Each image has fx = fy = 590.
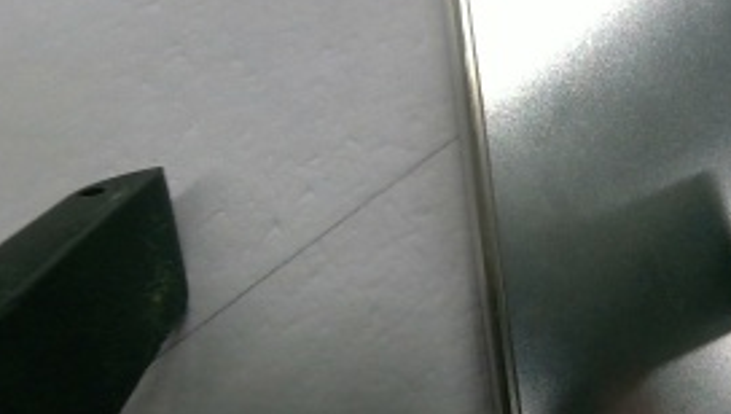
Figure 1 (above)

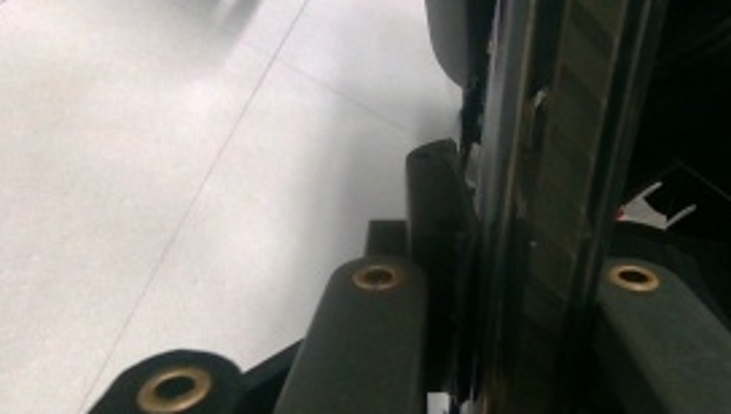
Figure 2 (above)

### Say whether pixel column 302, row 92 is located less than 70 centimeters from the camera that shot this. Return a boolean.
true

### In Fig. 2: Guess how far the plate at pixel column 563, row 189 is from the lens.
6.5 centimeters

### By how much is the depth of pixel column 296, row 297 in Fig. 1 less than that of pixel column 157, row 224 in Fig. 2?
10.3 centimeters

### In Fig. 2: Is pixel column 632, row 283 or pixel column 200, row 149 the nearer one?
pixel column 632, row 283

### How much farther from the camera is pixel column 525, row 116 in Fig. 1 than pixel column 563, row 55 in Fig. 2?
3.6 centimeters

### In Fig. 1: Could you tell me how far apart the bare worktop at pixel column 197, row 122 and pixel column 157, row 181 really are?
2.4 centimeters

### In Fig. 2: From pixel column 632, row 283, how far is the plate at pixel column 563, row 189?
2.2 centimeters

